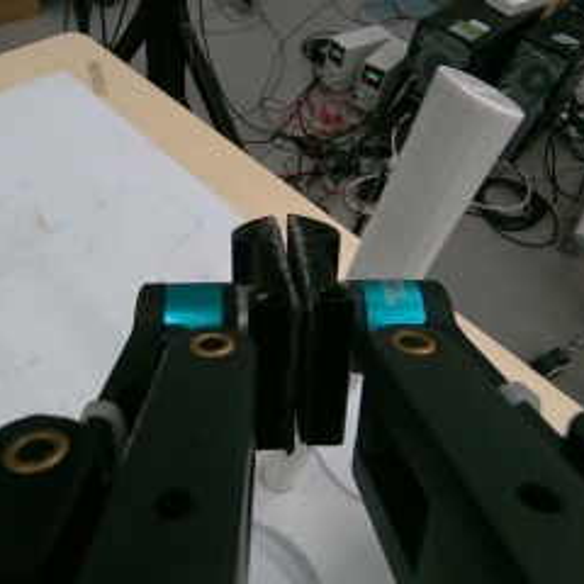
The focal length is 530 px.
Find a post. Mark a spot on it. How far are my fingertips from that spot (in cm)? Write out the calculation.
Where the fingertips would meet: at (279, 322), depth ≈ 11.2 cm
Post: at (434, 171), depth ≈ 12.0 cm
Ahead = object depth - fingertip depth = 12.0 - 11.2 = 0.8 cm
Right of the fingertips ≈ 3.6 cm
Down from the fingertips ≈ -3.4 cm
Straight-line distance = sqrt(ahead^2 + right^2 + down^2) = sqrt(0.8^2 + 3.6^2 + (-3.4)^2) = 5.0 cm
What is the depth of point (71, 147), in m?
0.463
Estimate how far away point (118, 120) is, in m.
0.492
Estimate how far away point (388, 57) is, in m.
1.523
